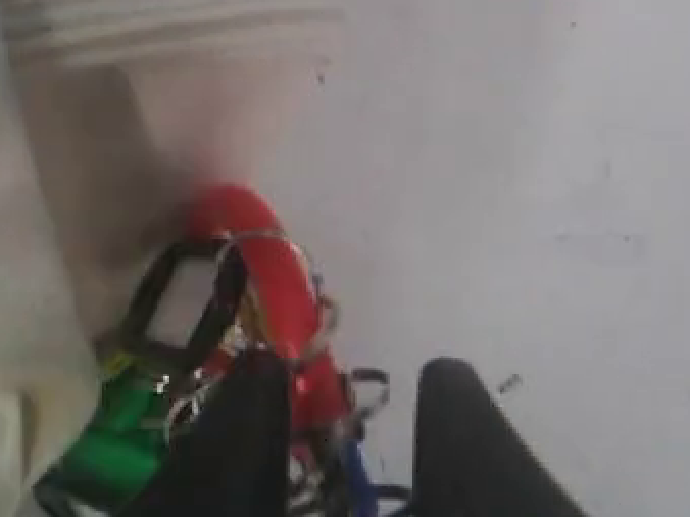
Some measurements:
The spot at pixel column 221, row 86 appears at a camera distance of 162 millimeters.
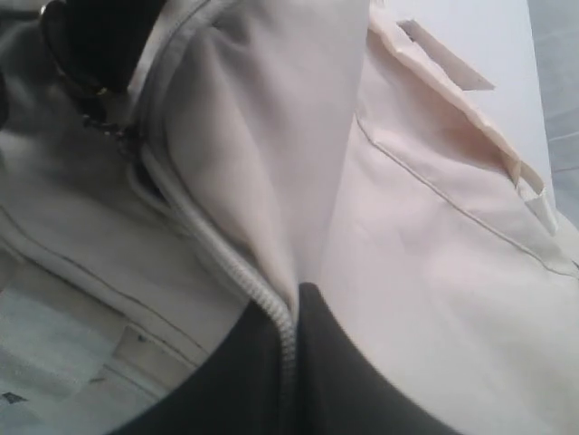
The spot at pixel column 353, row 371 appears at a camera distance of 78 millimeters.
